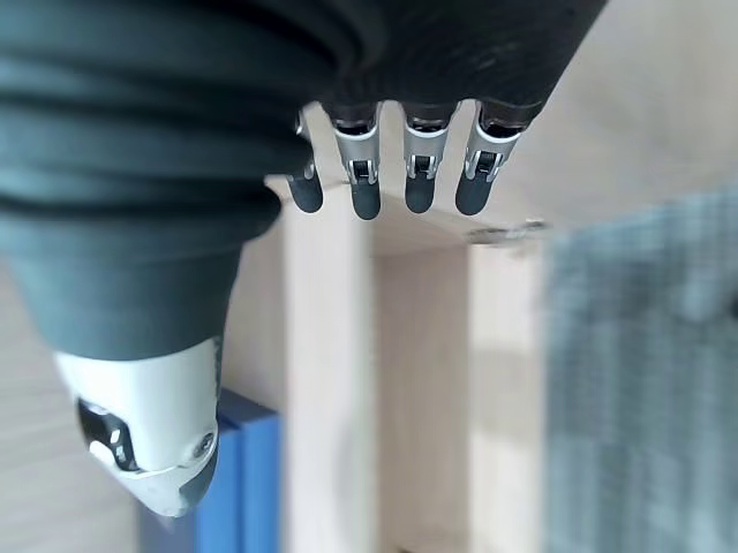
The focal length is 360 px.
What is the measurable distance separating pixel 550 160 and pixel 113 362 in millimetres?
314

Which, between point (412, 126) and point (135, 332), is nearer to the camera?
point (135, 332)

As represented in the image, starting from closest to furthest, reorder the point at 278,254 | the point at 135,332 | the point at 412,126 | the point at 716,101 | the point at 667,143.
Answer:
the point at 135,332, the point at 412,126, the point at 716,101, the point at 667,143, the point at 278,254

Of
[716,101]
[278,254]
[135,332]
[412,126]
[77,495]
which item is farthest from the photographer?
[77,495]

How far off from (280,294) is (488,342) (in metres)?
0.379

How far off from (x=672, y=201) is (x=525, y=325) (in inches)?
9.55

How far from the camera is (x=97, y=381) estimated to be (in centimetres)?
7.1

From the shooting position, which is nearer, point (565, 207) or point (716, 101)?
point (716, 101)

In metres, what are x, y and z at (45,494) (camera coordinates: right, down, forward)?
(-0.387, 0.259, 0.454)

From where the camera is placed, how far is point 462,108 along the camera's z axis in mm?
193

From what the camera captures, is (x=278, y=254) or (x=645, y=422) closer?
(x=278, y=254)

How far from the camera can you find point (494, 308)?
581mm

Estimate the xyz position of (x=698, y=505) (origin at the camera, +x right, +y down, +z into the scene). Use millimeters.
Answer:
(470, 289, 473)

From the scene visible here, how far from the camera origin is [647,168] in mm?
317

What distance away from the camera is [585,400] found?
1.819 ft

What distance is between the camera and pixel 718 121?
23.8cm

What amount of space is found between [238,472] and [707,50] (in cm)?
43.8

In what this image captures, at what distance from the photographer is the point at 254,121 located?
0.177 feet

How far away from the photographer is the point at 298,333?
357 mm

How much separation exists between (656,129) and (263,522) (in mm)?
465

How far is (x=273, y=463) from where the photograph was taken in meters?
0.365

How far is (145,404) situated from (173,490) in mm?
42

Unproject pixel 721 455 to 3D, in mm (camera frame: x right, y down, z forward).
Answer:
(484, 214, 458)
